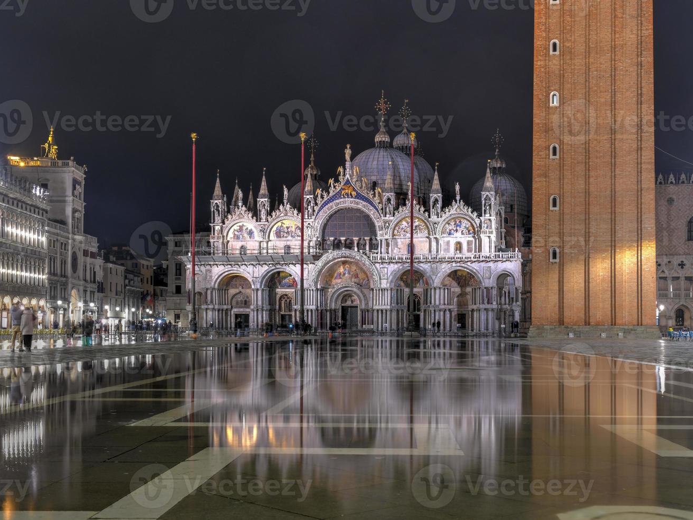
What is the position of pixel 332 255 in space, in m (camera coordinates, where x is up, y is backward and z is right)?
(0.45, -77.74, -1.39)

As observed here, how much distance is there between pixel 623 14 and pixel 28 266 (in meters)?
54.9

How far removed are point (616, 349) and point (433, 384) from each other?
21945 millimetres

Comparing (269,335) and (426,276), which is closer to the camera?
(269,335)

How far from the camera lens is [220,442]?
861 centimetres

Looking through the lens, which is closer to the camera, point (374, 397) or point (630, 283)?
point (374, 397)

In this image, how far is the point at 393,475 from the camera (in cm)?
690

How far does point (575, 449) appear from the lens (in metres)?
8.35

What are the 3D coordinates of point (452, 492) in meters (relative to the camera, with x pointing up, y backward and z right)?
(-1.87, -6.28, 0.85)

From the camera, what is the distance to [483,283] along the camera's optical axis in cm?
7550

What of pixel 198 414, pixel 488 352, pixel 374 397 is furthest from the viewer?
pixel 488 352

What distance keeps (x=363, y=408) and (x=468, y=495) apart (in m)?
5.68

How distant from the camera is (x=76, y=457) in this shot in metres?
7.63

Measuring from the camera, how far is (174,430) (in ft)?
31.3

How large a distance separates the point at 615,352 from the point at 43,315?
59.8 m

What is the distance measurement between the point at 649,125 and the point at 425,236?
28.4 meters

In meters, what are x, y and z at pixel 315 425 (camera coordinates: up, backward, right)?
(-2.13, -9.94, -0.40)

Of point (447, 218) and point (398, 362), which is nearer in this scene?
point (398, 362)

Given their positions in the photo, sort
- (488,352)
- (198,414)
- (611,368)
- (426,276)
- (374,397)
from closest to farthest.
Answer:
(198,414)
(374,397)
(611,368)
(488,352)
(426,276)

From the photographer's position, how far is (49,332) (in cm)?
5408

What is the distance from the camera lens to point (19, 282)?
2716 inches

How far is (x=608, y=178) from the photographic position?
55.0 metres

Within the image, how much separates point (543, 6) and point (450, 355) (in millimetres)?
35993
